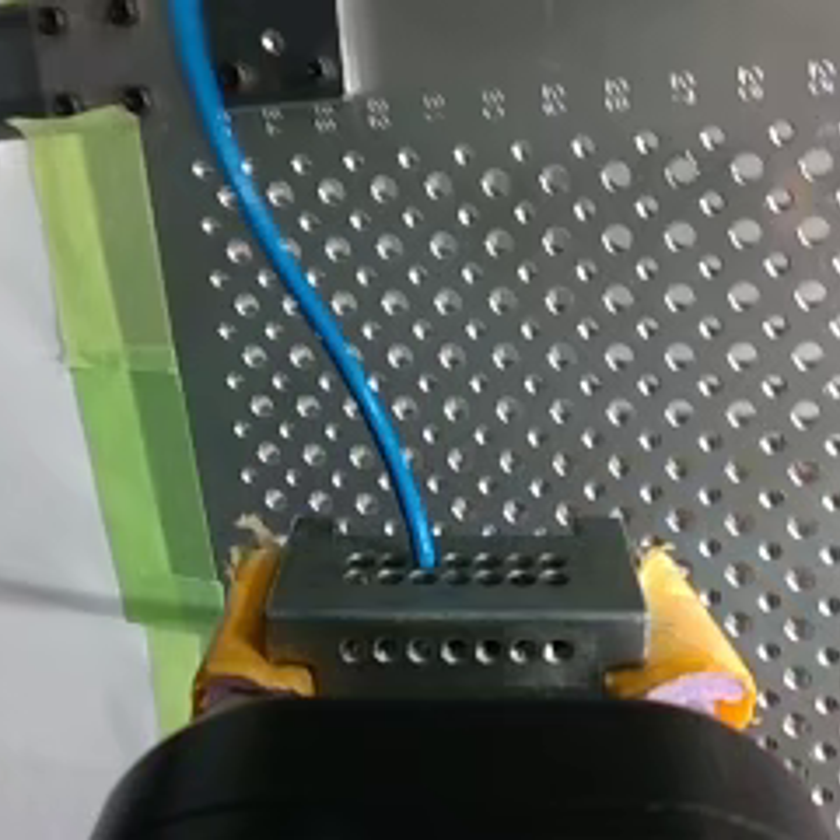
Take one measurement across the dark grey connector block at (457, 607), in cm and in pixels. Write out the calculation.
Real size ≈ 4.2 cm
Opposite edges: (267, 607), (642, 607)
Size in pixels = 642 - 267 = 375 px
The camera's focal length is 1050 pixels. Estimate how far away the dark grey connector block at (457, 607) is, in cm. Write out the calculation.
Distance = focal length · real size / size in pixels = 1050 · 4.2 / 375 = 11.8 cm
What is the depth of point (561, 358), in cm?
36.9
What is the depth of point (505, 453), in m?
0.385
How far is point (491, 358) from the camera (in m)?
0.373
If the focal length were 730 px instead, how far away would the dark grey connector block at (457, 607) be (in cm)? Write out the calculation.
Distance = focal length · real size / size in pixels = 730 · 4.2 / 375 = 8.2 cm
